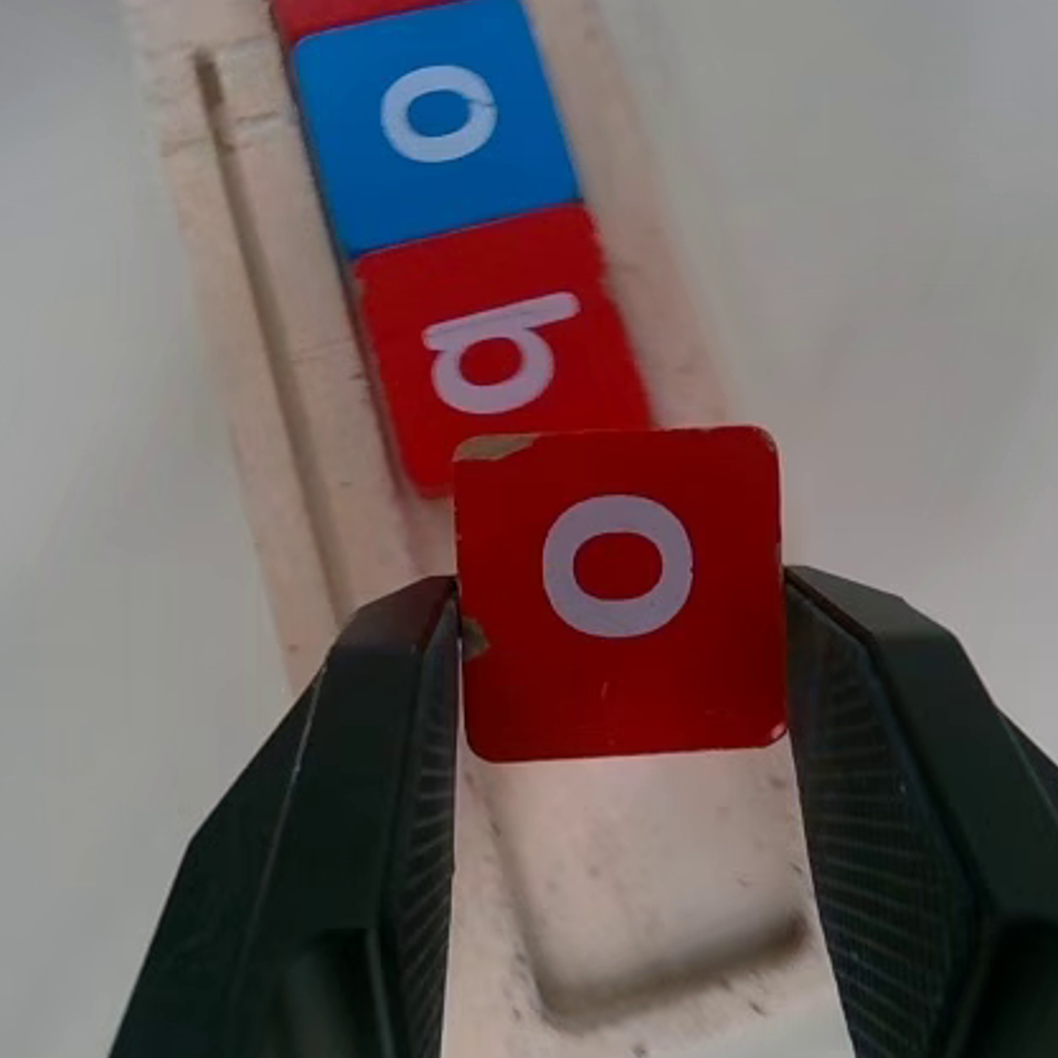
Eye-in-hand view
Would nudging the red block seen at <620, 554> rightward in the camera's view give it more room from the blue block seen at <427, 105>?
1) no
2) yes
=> 2
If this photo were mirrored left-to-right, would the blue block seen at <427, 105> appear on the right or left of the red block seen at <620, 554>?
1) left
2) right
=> 2
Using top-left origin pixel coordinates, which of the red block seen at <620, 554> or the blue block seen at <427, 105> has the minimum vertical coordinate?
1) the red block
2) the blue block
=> 2
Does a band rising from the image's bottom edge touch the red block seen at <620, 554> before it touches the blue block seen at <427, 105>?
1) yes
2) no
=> 1
